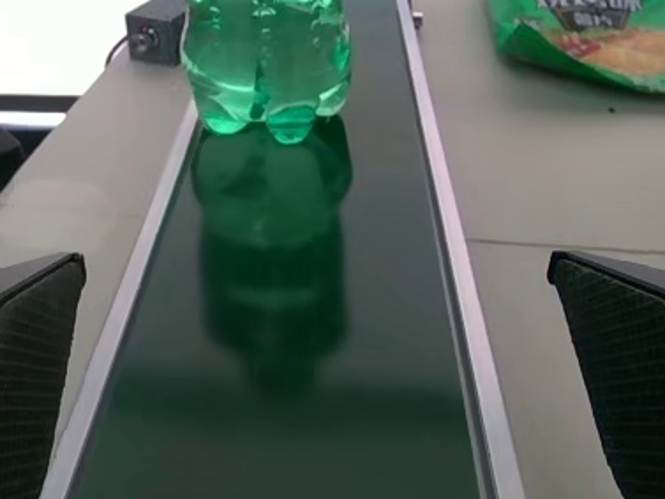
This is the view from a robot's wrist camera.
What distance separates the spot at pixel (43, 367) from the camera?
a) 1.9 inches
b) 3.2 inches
b
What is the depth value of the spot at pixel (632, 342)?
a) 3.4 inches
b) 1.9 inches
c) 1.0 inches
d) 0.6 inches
a
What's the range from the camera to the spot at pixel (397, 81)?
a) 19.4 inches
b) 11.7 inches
b
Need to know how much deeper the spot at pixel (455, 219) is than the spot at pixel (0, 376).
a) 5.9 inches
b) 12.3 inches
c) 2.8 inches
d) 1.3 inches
a
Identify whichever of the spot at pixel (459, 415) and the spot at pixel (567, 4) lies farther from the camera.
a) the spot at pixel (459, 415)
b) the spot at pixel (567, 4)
b
